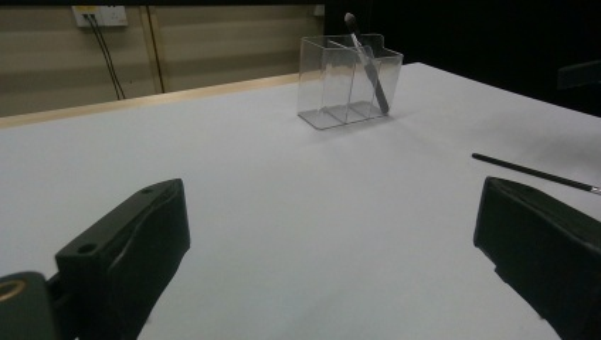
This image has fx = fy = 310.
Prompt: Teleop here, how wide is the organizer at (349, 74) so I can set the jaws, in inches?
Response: I'd put it at 5.1 in.

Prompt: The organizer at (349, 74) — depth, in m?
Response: Depth: 0.366 m.

